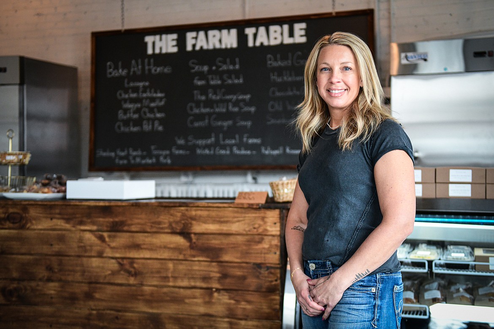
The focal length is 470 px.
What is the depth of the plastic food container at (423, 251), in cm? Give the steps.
Endpoints: (409, 253), (440, 256)
Actual span ≈ 14.4 cm
Apparent span = √((440 - 409)² + (256 - 253)²) = 31 px
Depth = focal length × actual span / apparent span = 470 × 14.4 / 31 = 218.3 cm
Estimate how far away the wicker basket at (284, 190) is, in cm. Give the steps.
Endpoints: (269, 183), (296, 182)
Actual span ≈ 14.5 cm
Apparent span = √((296 - 269)² + (183 - 182)²) = 27 px
Depth = focal length × actual span / apparent span = 470 × 14.5 / 27 = 252.4 cm
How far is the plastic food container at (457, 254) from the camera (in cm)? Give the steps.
Endpoints: (443, 252), (473, 253)
Actual span ≈ 14.0 cm
Apparent span = √((473 - 443)² + (253 - 252)²) = 30 px
Depth = focal length × actual span / apparent span = 470 × 14.0 / 30 = 219.3 cm
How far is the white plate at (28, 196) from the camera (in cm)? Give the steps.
Endpoints: (0, 196), (65, 196)
Actual span ≈ 40.0 cm
Apparent span = 65 - 0 = 65 px
Depth = focal length × actual span / apparent span = 470 × 40.0 / 65 = 289.2 cm
